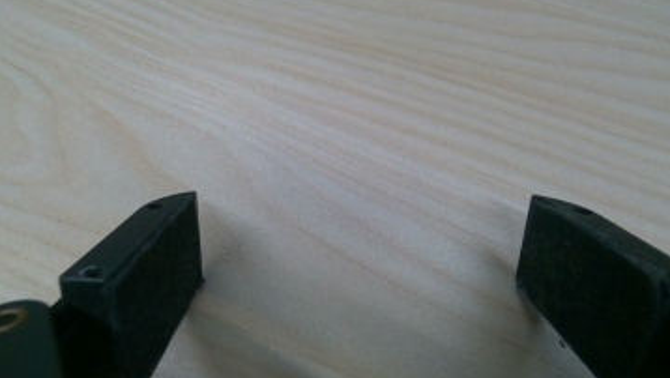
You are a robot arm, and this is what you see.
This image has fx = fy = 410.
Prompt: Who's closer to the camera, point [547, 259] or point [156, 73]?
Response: Point [547, 259]

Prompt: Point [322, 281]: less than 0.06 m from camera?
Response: No

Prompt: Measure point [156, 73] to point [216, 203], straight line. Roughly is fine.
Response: Approx. 0.05 m

